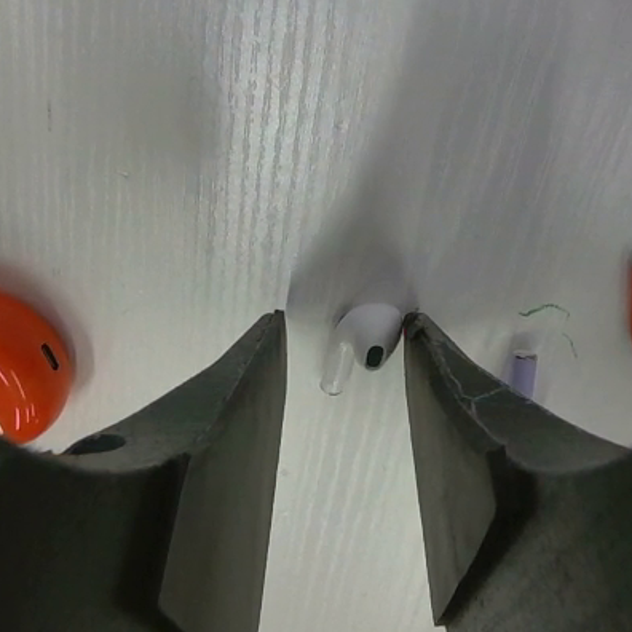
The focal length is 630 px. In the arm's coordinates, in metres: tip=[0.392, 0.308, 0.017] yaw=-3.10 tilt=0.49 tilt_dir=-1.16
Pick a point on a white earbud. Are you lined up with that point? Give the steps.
White earbud: pixel (364, 335)
Where the gripper would land: (346, 321)
Offset right in the picture ≈ 0.005 m
Offset up in the picture ≈ -0.003 m
Picture right, in the arm's axes = (cos(yaw), sin(yaw)) = (cos(-3.10), sin(-3.10)) = (-0.999, -0.042)
Picture up, in the arm's axes = (-sin(yaw), cos(yaw)) = (0.042, -0.999)
Move = offset right · picture right + offset up · picture up = 0.005 · (-0.999, -0.042) + (-0.003) · (0.042, -0.999) = (-0.005, 0.003) m
Target = tip + move = (0.392, 0.308) + (-0.005, 0.003) = (0.387, 0.311) m
Distance to move = √((-0.005)² + 0.003²) = 0.006 m
Lined up (within 0.02 m)? 0.006 < 0.02, so yes
